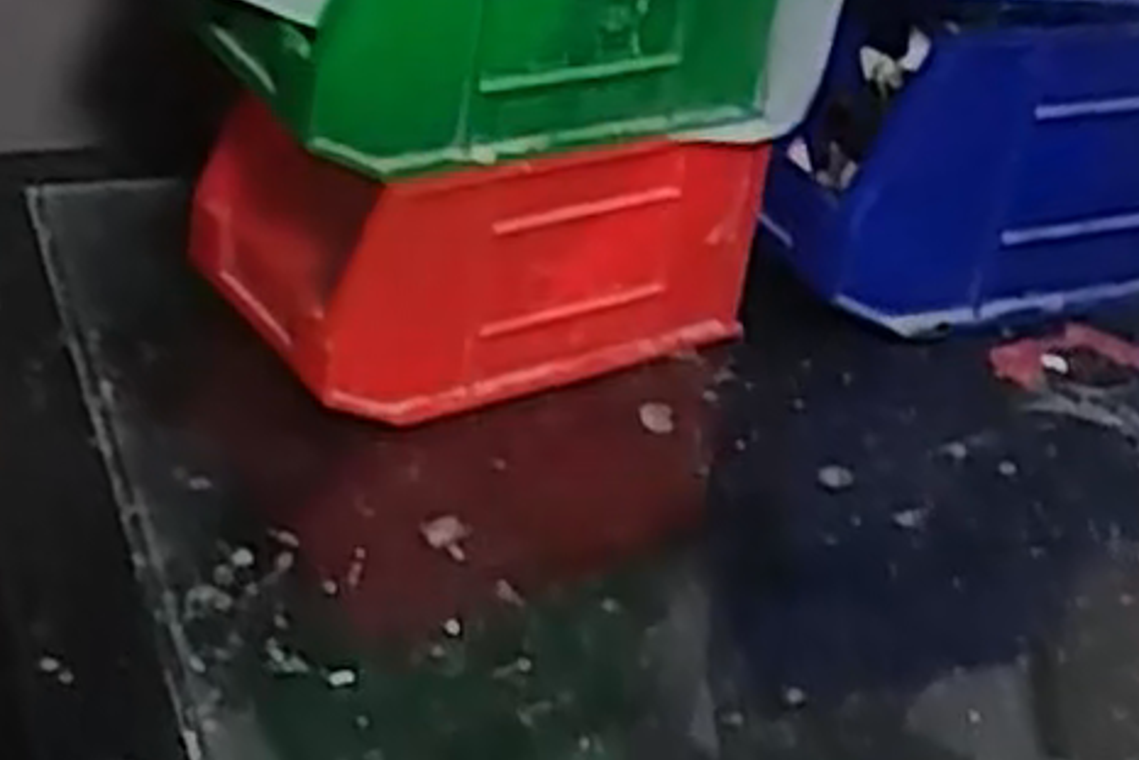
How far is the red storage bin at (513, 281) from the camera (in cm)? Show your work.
Endpoints: (189, 247), (742, 300)
Real size ≈ 19.0 cm
Size in the image = √((742 − 189)² + (300 − 247)²) = 556 px
Focal length ≈ 1760 px
Depth = focal length × real size / size in the image = 1760 × 19.0 / 556 = 60.1 cm
